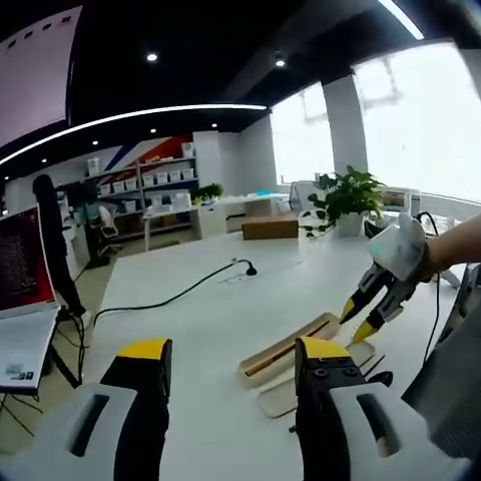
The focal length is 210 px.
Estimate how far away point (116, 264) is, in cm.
99.1
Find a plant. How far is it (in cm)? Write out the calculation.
Position in the image: (213, 190)
Edges: (191, 195), (222, 188)
Apparent size = sqrt((222 - 191)^2 + (195 - 188)^2) = 32 px
Actual size ≈ 56.8 cm
Distance from the camera = focal length * actual size / apparent size = 210 * 56.8 / 32 = 372.8 cm
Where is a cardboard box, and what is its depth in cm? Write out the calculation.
Position in the image: (274, 225)
Edges: (242, 228), (297, 226)
Apparent size = sqrt((297 - 242)^2 + (228 - 226)^2) = 55 px
Actual size ≈ 29.4 cm
Distance from the camera = focal length * actual size / apparent size = 210 * 29.4 / 55 = 112.3 cm
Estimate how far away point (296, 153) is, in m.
4.139
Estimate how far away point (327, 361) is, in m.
0.079
